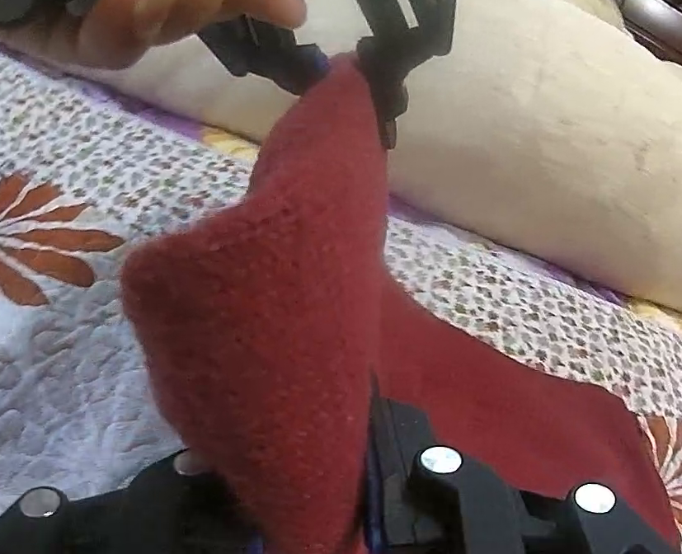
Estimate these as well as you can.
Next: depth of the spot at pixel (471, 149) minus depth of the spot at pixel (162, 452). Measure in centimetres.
23 cm more distance.

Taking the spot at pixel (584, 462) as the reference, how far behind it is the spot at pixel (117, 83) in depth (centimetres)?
Around 18 cm, I think.

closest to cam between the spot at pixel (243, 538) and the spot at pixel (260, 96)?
Should be the spot at pixel (243, 538).

